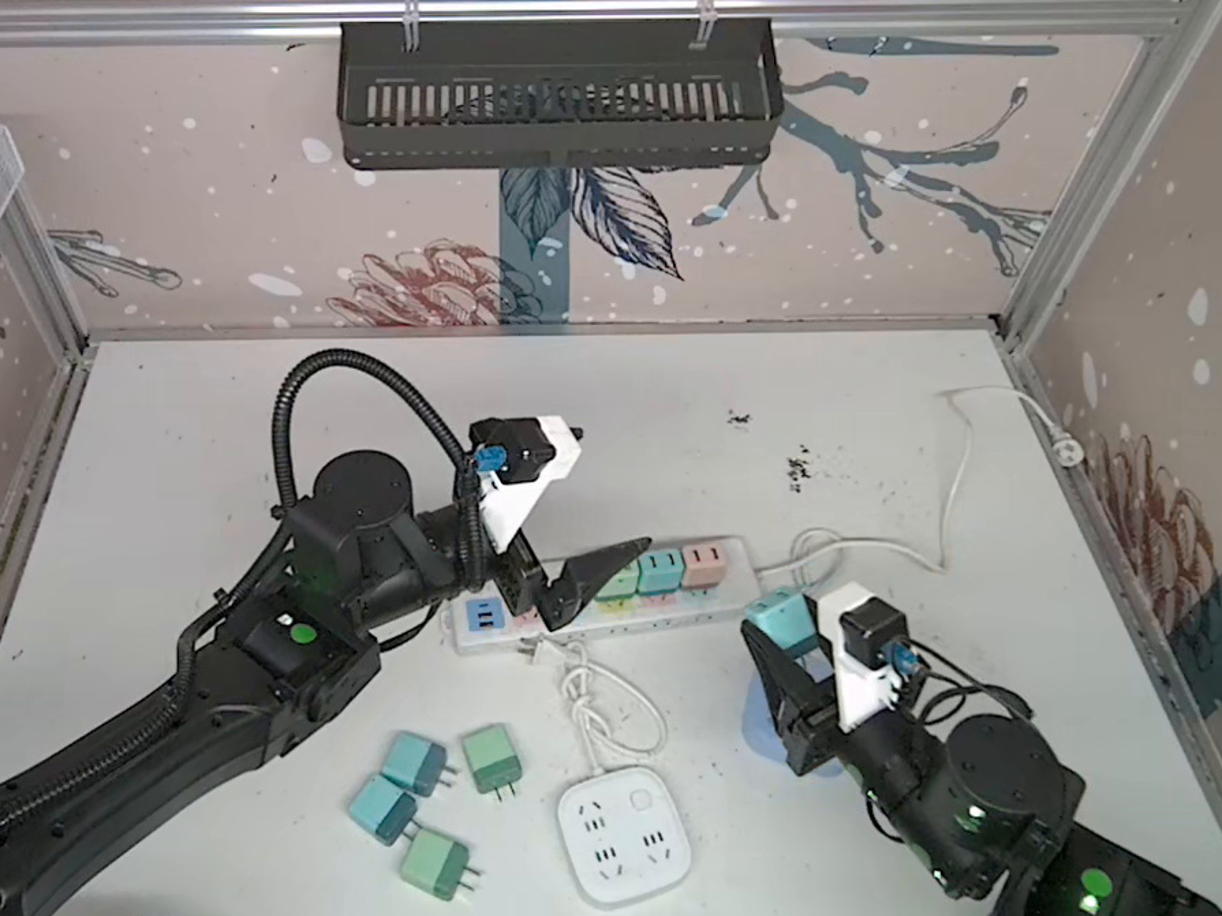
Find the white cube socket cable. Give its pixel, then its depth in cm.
(609, 706), 92.3 cm
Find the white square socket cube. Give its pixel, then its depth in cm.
(624, 832), 82.4 cm
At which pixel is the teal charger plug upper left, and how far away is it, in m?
(417, 762), 0.865 m
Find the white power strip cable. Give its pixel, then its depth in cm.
(1069, 453), 114.4 cm
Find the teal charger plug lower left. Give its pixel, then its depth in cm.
(385, 810), 83.8 cm
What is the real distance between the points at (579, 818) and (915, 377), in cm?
68.6
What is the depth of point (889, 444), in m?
1.11
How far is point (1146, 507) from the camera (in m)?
1.03
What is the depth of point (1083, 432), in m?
1.14
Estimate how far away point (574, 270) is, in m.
1.23
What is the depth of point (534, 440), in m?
0.59
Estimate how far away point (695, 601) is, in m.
0.96
